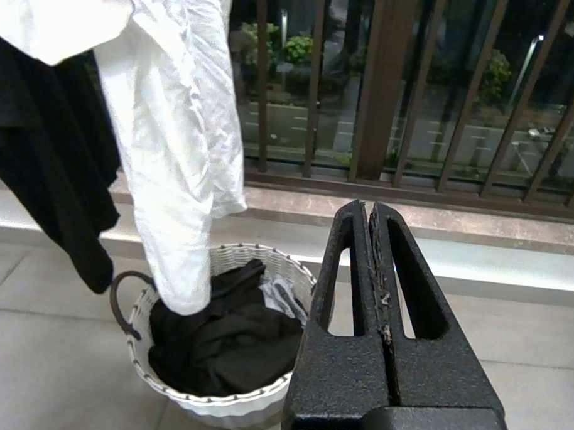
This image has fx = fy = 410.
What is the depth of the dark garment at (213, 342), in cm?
76.1
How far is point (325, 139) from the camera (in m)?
1.114
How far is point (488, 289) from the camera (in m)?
1.255
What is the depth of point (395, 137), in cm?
108.8
